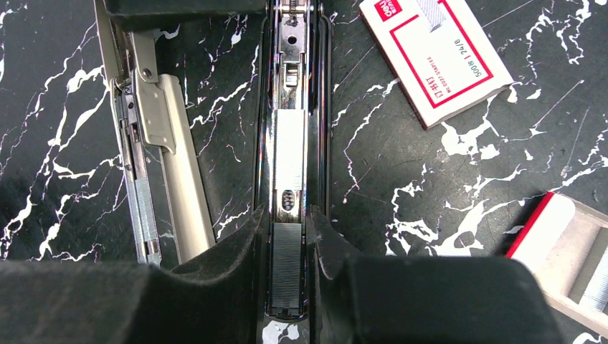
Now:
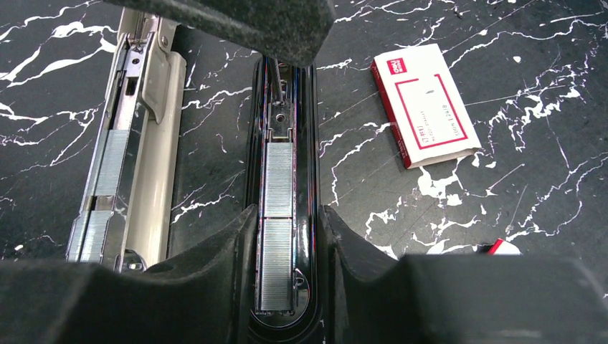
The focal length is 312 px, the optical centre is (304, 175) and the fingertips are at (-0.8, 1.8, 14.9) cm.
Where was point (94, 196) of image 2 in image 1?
[144, 242]
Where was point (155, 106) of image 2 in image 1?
[164, 140]
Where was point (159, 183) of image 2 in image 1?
[192, 209]
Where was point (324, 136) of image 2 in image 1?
[328, 116]
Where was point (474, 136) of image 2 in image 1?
[501, 70]
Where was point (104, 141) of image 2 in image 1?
[134, 192]
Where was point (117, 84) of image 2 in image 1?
[125, 134]
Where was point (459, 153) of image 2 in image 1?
[486, 96]
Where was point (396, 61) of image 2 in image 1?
[387, 2]
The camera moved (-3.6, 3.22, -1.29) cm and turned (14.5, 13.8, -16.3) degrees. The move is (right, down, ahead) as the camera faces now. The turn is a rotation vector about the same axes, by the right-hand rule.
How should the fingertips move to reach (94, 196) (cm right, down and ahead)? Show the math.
Match in image 1: (144, 242)
Lens distortion: small
With the camera's turn undone = (144, 242) rotated by (-14.5, -13.8, 16.3) degrees = (-16, 277)
Shift in x = -16 - 94 = -110 px
Pixels from centre = -16 - 304 = -320 px
Depth = (focal length × move right - pixels from centre × move ahead) / shift = (312 × (-3.6) - (-320) × (-1.29)) / (-110) = (-1123.2 - 412.8) / (-110) = -1536 / (-110) = 14.0 cm
Right of the camera ≈ -9.6 cm
Down from the camera ≈ 1.0 cm
Offset = (right, down, depth) - fingertips = (-9.6, 1.0, 14.0) - (-0.8, 1.8, 14.9) = (-8.8, -0.8, -0.9) cm
Between the fingers? no
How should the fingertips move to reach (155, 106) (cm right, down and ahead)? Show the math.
Match in image 1: (164, 140)
Lens distortion: small
With the camera's turn undone = (164, 140) rotated by (-14.5, -13.8, 16.3) degrees = (71, 164)
Shift in x = 71 - 155 = -84 px
Pixels from centre = 71 - 304 = -233 px
Depth = (focal length × move right - pixels from centre × move ahead) / shift = (312 × (-3.6) - (-233) × (-1.29)) / (-84) = (-1123.2 - 300.57) / (-84) = -1423.77 / (-84) = 16.9 cm
Right of the camera = (x - centre x) × depth / focal length = (155 - 304) × 16.9 / 312 = -8.1 cm
Down from the camera = (y - centre y) × depth / focal length = (106 - 175) × 16.9 / 312 = -3.7 cm
Offset = (right, down, depth) - fingertips = (-8.1, -3.7, 16.9) - (-0.8, 1.8, 14.9) = (-7.3, -5.5, 2.0) cm
Between the fingers? no
